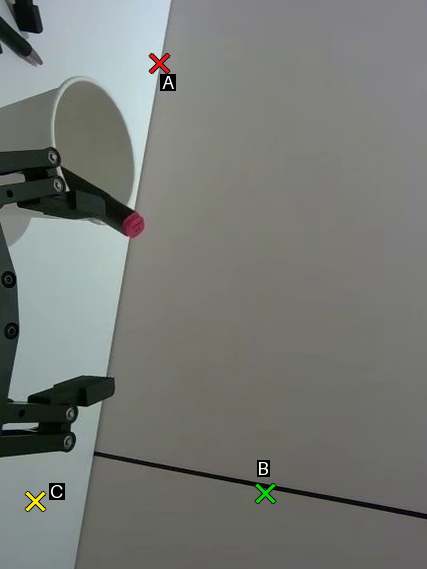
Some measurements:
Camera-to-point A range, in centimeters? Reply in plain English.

Somewhere near 54.7 centimetres.

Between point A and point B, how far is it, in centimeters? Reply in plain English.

My estimate is 55.6 centimetres.

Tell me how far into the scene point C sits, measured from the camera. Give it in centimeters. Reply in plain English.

Point C sits about 37.4 centimetres away.

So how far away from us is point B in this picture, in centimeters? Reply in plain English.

36.1 centimetres, roughly.

